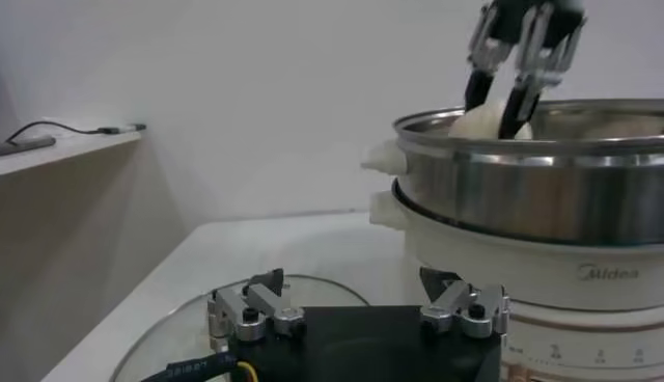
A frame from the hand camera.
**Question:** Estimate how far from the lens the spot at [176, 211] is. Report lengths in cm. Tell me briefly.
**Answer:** The depth of the spot at [176, 211] is 74.6 cm.

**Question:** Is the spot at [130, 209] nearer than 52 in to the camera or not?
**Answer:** Yep

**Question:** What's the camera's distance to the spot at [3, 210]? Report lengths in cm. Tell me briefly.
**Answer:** The spot at [3, 210] appears at a camera distance of 75.6 cm.

